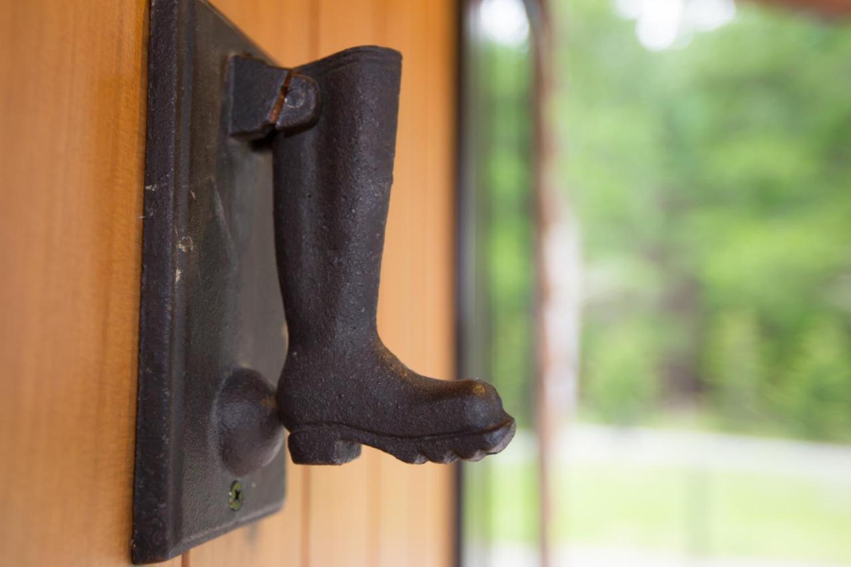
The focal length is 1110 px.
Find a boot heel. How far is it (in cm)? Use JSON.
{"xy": [321, 447], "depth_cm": 30.9}
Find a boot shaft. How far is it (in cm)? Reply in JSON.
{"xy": [337, 197], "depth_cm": 31.2}
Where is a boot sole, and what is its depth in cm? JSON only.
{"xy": [397, 446], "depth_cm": 29.8}
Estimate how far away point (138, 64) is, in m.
0.30
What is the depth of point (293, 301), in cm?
31.9
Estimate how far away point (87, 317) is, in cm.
27.5
